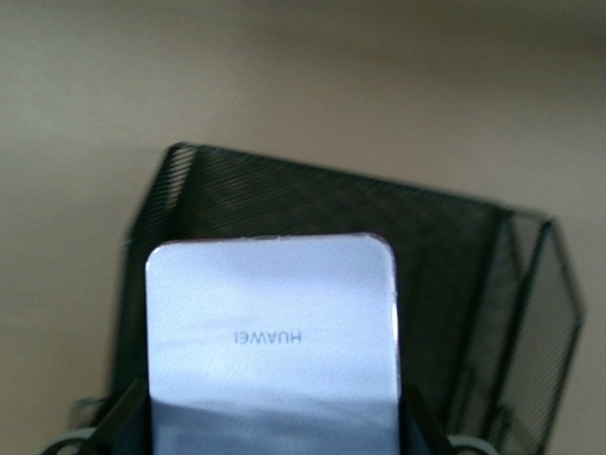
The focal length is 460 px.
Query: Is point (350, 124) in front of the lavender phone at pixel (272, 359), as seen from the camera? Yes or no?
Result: no
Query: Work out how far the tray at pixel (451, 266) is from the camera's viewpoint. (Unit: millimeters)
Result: Maybe 360 millimeters.
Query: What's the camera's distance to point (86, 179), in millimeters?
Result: It's 339 millimeters away.
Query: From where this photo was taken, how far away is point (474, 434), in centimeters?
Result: Depth: 33.9 centimeters.
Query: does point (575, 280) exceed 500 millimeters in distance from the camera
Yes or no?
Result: no
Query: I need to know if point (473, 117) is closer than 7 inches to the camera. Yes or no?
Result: no
